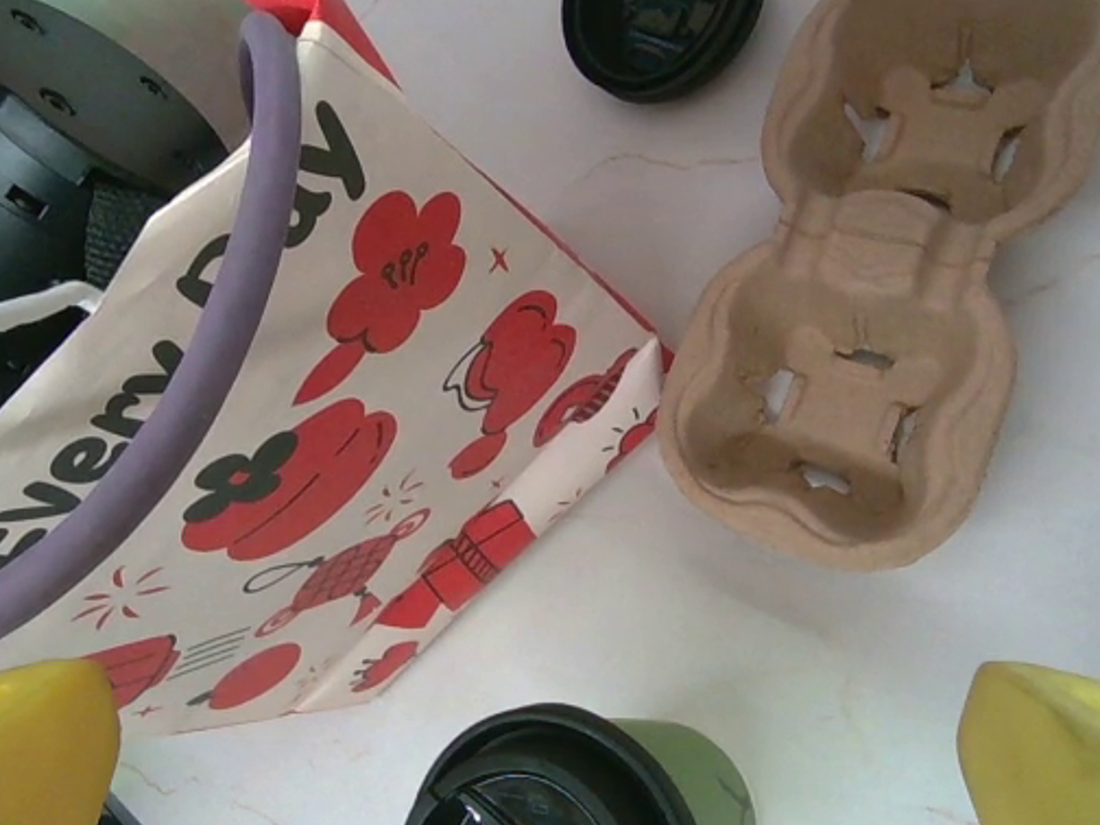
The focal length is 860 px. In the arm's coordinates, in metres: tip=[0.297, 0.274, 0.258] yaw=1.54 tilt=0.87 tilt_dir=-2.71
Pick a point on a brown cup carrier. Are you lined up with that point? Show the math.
Brown cup carrier: at (843, 376)
Spot straight below the gripper: (865, 671)
Offset right in the picture ≈ 0.005 m (as if seen from straight overhead; perspective puts the point's pixel left of the landing spot)
Offset up in the picture ≈ 0.105 m
Picture right, in the arm's axes = (cos(yaw), sin(yaw)) = (cos(1.54), sin(1.54)) = (0.031, 1.000)
Picture up, in the arm's axes = (-sin(yaw), cos(yaw)) = (-1.000, 0.031)
Move = offset right × picture right + offset up × picture up = 0.005 × (0.031, 1.000) + 0.105 × (-1.000, 0.031) = (-0.105, 0.008) m
New position = tip + move = (0.297, 0.274) + (-0.105, 0.008) = (0.192, 0.282) m
Length of the move = √((-0.105)² + 0.008²) = 0.105 m
Lined up (within 0.02 m)? 0.105 ≥ 0.02, so no
